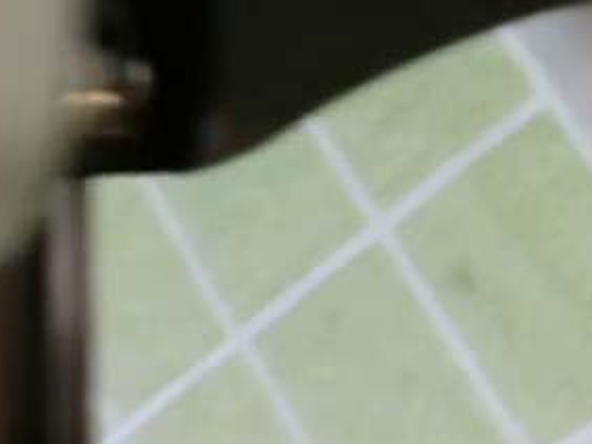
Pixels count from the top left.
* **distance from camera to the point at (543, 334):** 215 mm
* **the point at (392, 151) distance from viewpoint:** 228 mm
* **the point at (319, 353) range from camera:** 244 mm
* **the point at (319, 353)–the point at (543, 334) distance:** 47 mm
